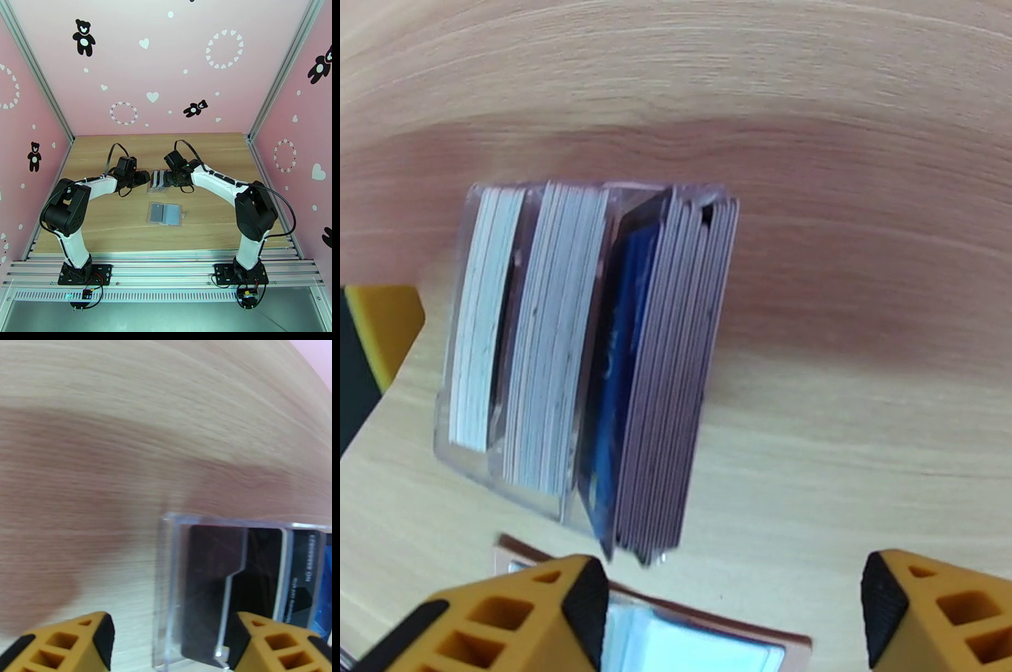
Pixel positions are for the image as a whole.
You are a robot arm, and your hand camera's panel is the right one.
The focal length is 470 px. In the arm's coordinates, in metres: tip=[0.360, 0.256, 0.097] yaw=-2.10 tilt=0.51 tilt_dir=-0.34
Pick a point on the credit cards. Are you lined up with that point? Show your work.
Credit cards: at (553, 332)
Where the gripper would land: (759, 476)
Gap right in the image: about -0.050 m
Gap up in the image: about 0.054 m
Image right, in the arm's axes = (cos(yaw), sin(yaw)) = (cos(-2.10), sin(-2.10)) = (-0.505, -0.863)
Image up, in the arm's axes = (-sin(yaw), cos(yaw)) = (0.863, -0.505)
Move = gap right * image right + gap up * image up = -0.050 * (-0.505, -0.863) + 0.054 * (0.863, -0.505) = (0.072, 0.016) m
Goal = tip + move = (0.360, 0.256) + (0.072, 0.016) = (0.432, 0.272) m
Length of the move = sqrt(0.072^2 + 0.016^2) = 0.074 m
Lined up (within 0.02 m)? 0.074 >= 0.02, so no
